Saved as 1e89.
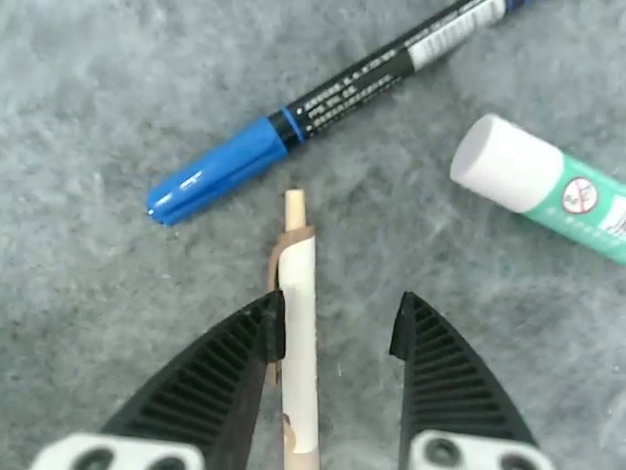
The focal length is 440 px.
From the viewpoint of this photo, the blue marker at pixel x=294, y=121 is 118 millimetres away.
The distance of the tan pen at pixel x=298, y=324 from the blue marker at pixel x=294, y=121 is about 57 millimetres.
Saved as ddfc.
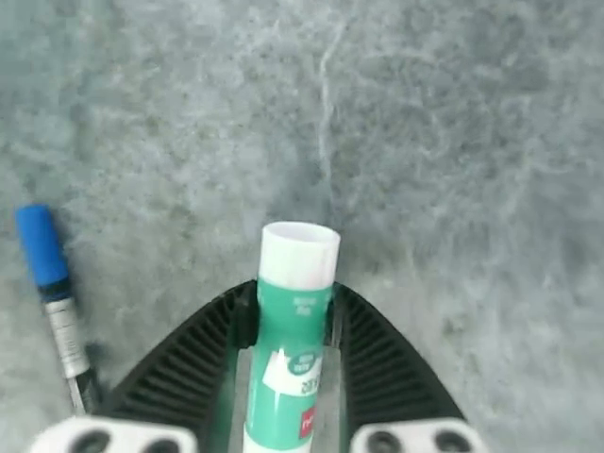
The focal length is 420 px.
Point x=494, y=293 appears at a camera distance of 130 millimetres.
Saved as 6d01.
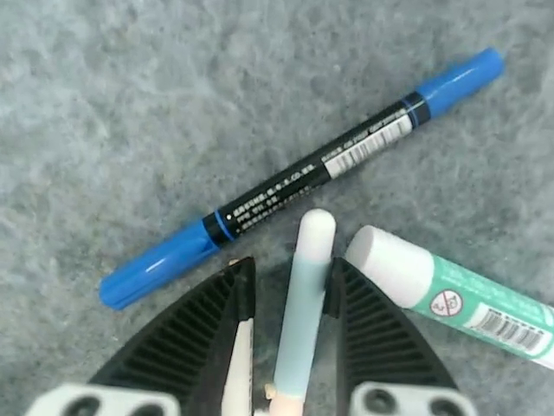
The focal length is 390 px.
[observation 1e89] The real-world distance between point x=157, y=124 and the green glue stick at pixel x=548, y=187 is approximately 107 millimetres.
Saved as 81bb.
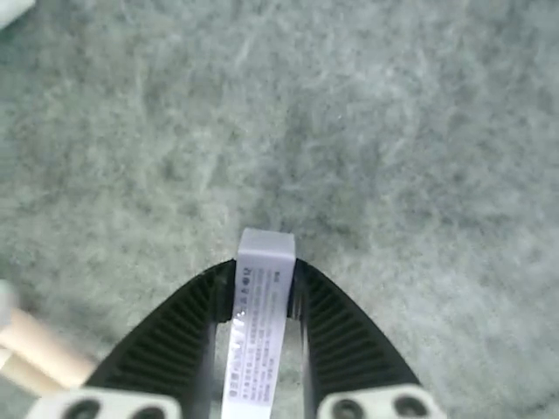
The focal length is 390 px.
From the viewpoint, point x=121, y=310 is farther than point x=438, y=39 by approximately 36 millimetres.
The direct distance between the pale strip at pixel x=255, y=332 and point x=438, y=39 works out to 101 millimetres.
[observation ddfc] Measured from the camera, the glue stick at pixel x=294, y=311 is 113 millimetres away.
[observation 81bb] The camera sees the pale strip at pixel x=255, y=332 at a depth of 123 millimetres.
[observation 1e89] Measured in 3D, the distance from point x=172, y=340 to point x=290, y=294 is 40 millimetres.
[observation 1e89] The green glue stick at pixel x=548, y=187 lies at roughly 115 millimetres from the camera.
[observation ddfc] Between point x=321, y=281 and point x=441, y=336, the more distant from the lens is point x=441, y=336.
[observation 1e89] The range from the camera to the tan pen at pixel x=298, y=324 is 128 millimetres.
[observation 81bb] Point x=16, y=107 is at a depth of 119 millimetres.
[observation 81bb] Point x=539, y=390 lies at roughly 154 millimetres from the camera.
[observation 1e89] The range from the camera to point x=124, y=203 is 127 millimetres.
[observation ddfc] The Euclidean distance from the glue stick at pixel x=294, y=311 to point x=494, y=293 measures 63 millimetres.
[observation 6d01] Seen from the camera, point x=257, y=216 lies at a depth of 119 millimetres.
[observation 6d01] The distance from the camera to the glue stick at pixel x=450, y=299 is 118 millimetres.
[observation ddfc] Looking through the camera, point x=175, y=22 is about 121 millimetres away.
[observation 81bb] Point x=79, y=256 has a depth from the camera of 138 millimetres.
